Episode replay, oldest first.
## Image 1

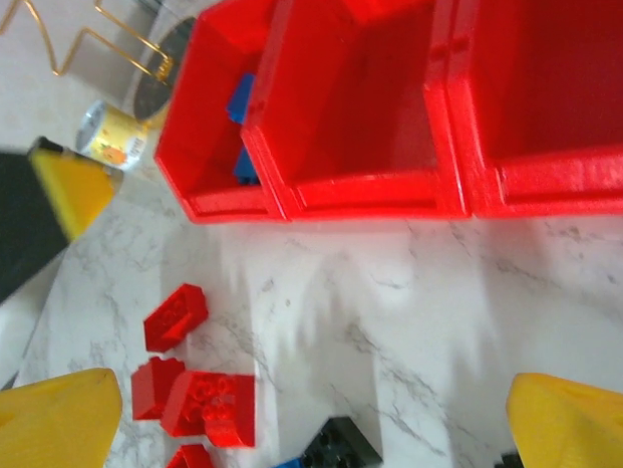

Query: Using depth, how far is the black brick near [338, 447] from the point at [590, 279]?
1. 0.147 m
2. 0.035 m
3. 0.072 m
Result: 1.
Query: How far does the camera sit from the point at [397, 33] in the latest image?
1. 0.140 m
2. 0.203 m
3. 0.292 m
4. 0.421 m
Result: 3.
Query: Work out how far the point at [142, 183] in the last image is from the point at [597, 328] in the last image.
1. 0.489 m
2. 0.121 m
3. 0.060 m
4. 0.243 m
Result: 1.
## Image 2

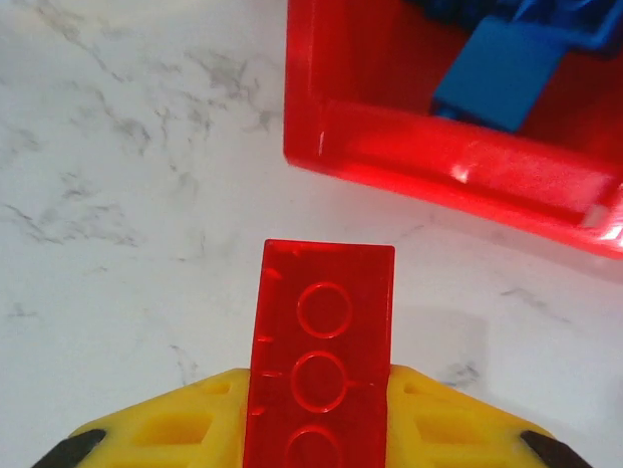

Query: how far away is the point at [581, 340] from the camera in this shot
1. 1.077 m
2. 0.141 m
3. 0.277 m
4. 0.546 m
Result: 2.
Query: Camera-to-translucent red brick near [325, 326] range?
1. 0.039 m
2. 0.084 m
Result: 2.
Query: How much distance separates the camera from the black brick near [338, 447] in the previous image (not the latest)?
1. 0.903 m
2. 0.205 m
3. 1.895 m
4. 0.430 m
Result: 2.
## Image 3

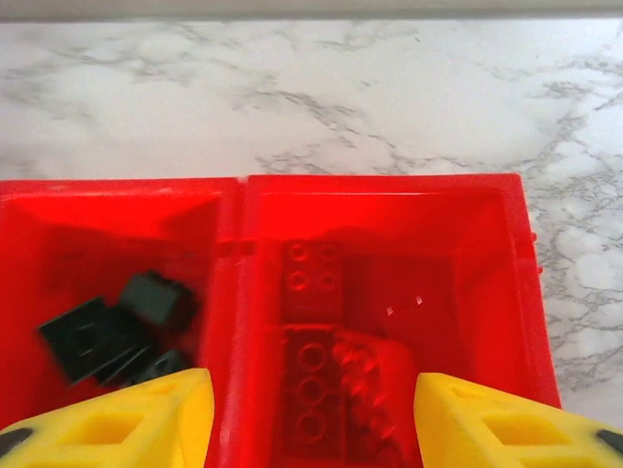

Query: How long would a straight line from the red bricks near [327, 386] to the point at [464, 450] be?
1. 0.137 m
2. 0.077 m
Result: 1.
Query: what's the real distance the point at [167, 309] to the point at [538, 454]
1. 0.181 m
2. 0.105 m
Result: 1.
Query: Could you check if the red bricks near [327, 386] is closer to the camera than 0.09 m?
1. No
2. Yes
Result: 1.
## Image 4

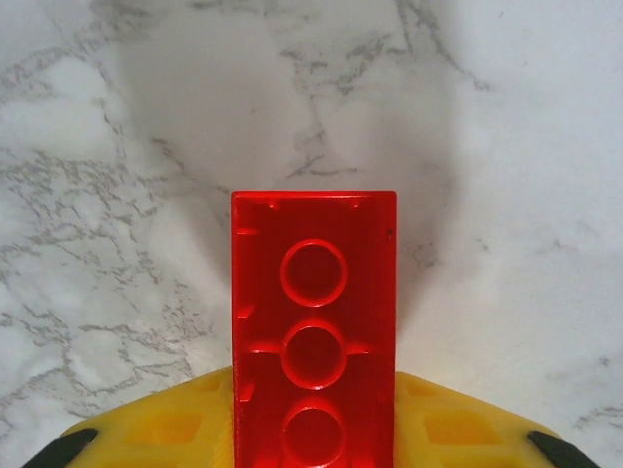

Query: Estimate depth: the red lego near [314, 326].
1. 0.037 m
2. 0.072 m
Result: 2.
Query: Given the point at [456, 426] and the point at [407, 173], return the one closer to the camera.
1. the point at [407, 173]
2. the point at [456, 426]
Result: 2.
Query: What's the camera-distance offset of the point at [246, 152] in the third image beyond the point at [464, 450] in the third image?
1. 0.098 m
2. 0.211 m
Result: 2.
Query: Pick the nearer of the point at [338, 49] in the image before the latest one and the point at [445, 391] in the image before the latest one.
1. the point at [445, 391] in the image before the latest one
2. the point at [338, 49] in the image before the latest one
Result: 1.
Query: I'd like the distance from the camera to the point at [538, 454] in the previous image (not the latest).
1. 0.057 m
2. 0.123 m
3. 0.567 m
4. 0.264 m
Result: 1.
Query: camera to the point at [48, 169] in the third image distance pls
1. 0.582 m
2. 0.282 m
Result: 2.
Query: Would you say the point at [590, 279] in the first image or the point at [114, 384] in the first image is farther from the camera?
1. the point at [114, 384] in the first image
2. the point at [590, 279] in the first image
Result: 2.
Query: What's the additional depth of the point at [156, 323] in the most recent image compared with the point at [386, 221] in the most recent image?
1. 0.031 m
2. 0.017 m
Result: 1.
